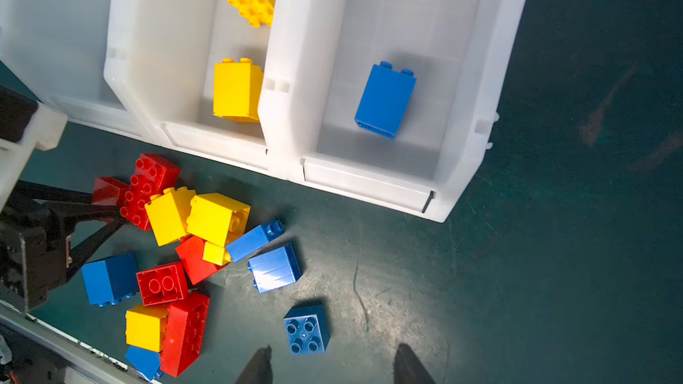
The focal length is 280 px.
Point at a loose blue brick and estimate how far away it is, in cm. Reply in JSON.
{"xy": [305, 329], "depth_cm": 24.0}
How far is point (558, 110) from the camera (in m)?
0.205
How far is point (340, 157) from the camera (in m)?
0.240
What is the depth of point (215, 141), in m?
0.222
